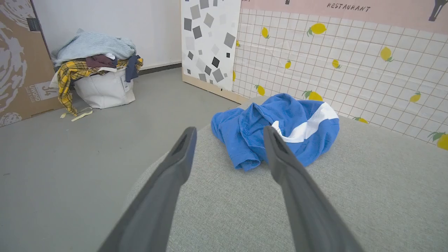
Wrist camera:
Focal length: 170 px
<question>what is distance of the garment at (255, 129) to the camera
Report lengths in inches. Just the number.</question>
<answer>12.6</answer>
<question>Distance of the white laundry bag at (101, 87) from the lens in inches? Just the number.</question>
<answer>40.7</answer>
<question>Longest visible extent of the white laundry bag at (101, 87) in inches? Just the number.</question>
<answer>13.4</answer>
